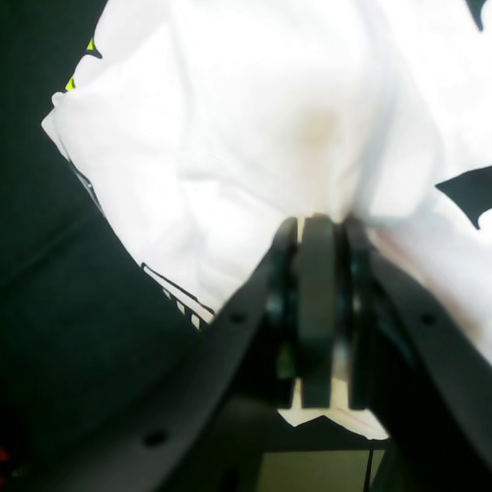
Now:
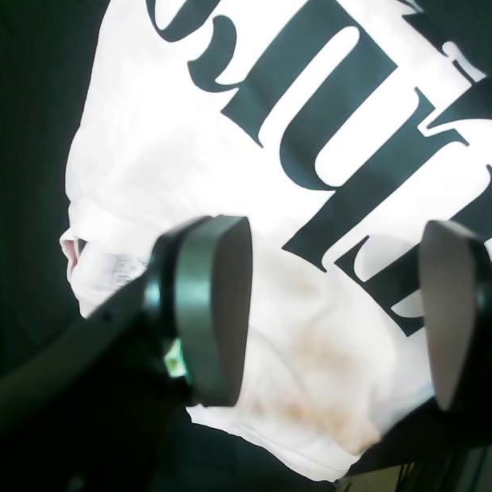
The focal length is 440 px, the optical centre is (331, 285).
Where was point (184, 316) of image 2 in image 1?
moved
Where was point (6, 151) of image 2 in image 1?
out of view
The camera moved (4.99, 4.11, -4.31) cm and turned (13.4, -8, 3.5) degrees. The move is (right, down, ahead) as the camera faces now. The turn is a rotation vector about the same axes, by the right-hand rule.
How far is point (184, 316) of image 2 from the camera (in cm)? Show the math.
Match in image 1: it moved, so can't triangulate
Depth ≈ 8.2 cm
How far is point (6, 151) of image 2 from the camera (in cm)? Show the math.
Match in image 1: out of view, so can't triangulate
Depth ≈ 34.1 cm
